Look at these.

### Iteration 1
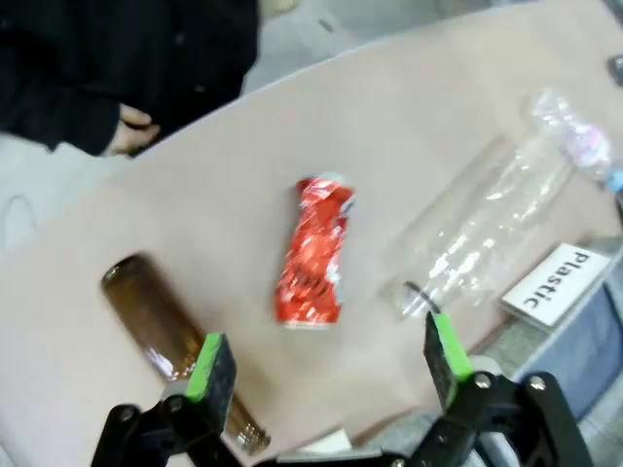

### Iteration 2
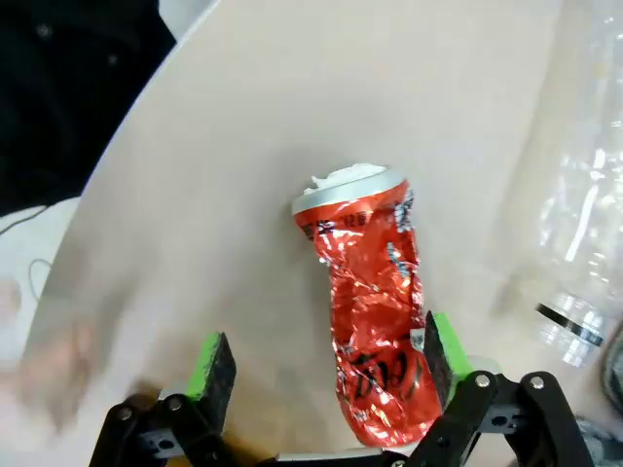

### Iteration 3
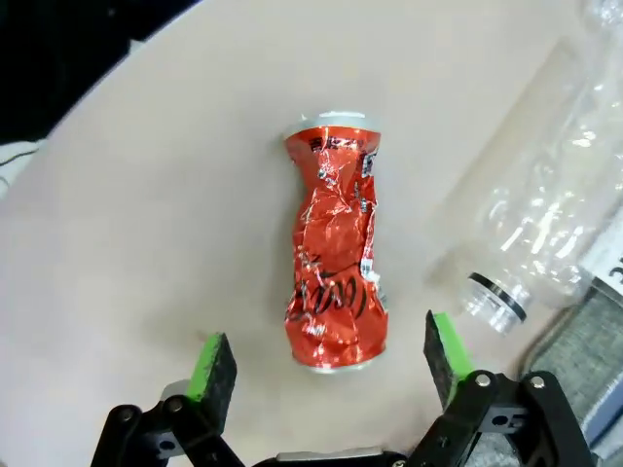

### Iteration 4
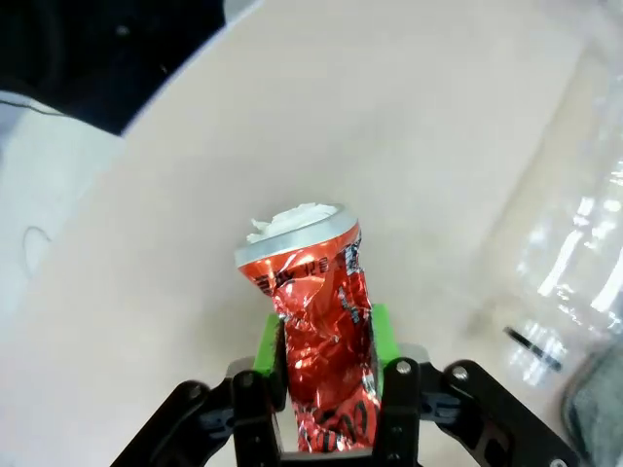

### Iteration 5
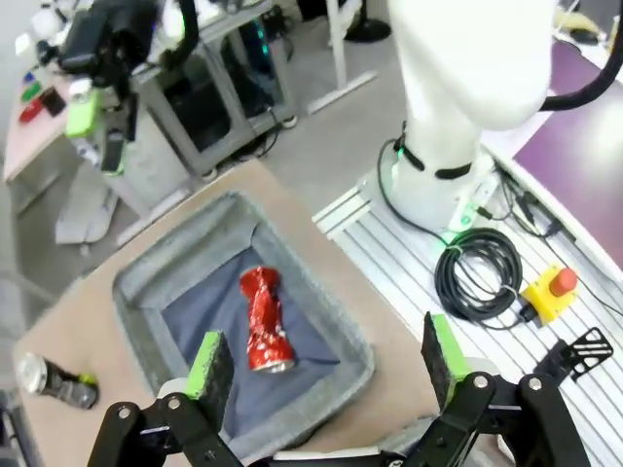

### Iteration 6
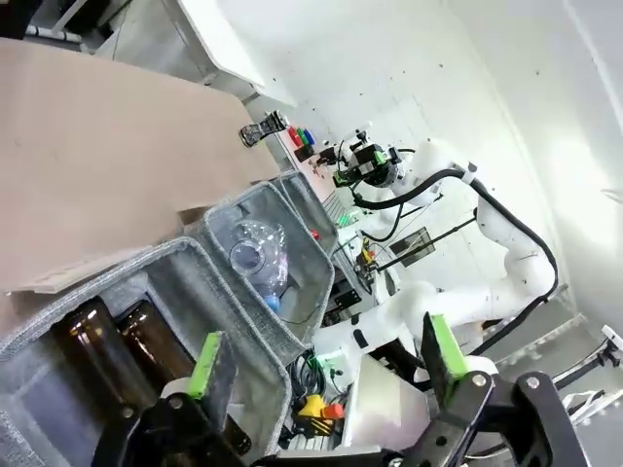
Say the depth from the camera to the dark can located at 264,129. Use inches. 35.8 in
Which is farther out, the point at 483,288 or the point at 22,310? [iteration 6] The point at 483,288
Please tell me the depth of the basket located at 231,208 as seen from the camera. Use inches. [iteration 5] 18.2 in
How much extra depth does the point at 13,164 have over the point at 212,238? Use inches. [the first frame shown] 31.8 in
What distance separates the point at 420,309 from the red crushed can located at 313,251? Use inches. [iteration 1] 4.7 in
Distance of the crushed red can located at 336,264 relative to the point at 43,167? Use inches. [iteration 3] 7.8 in
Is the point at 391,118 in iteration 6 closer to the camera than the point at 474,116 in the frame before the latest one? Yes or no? No
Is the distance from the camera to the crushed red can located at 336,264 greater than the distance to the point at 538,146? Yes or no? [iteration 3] No
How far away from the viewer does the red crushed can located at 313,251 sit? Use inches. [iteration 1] 10.9 in
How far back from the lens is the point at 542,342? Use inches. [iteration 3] 8.8 in
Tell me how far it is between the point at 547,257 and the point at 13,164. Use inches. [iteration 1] 70.5 in
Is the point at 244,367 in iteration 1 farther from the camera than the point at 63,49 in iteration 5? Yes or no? Yes
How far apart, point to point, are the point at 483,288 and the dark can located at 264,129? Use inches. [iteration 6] 28.0 in
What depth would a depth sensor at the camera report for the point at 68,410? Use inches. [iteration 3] 8.0 in
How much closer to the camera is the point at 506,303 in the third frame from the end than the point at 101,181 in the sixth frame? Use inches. 7.1 in
